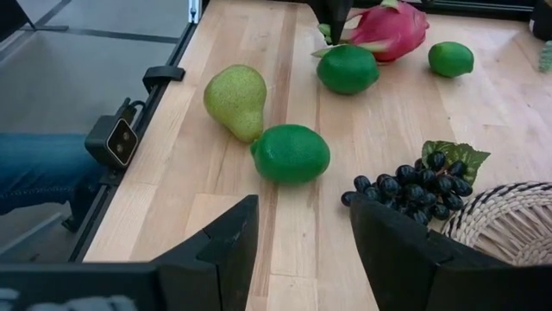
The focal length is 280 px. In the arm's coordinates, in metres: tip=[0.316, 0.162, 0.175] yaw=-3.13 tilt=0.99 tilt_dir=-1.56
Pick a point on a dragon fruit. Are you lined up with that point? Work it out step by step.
Dragon fruit: pixel (392, 31)
Going straight down, the gripper lands at: (289, 295)
Error right in the picture: about 0.158 m
Error up in the picture: about 0.339 m
Picture right, in the arm's axes = (cos(yaw), sin(yaw)) = (cos(-3.13), sin(-3.13)) = (-1.000, -0.012)
Picture up, in the arm's axes = (-sin(yaw), cos(yaw)) = (0.012, -1.000)
Move = error right * picture right + error up * picture up = 0.158 * (-1.000, -0.012) + 0.339 * (0.012, -1.000) = (-0.154, -0.341) m
New position = tip + move = (0.316, 0.162) + (-0.154, -0.341) = (0.162, -0.179) m
Length of the move = sqrt((-0.154)^2 + (-0.341)^2) = 0.374 m
Lined up (within 0.02 m)? 0.374 >= 0.02, so no
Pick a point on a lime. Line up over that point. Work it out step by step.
Lime: pixel (347, 70)
Going straight down, the gripper lands at: (289, 295)
Error right in the picture: about 0.084 m
Error up in the picture: about 0.272 m
Picture right, in the arm's axes = (cos(yaw), sin(yaw)) = (cos(-3.13), sin(-3.13)) = (-1.000, -0.012)
Picture up, in the arm's axes = (-sin(yaw), cos(yaw)) = (0.012, -1.000)
Move = error right * picture right + error up * picture up = 0.084 * (-1.000, -0.012) + 0.272 * (0.012, -1.000) = (-0.081, -0.273) m
New position = tip + move = (0.316, 0.162) + (-0.081, -0.273) = (0.235, -0.111) m
Length of the move = sqrt((-0.081)^2 + (-0.273)^2) = 0.285 m
Lined up before the move (within 0.02 m)? 0.285 >= 0.02, so no
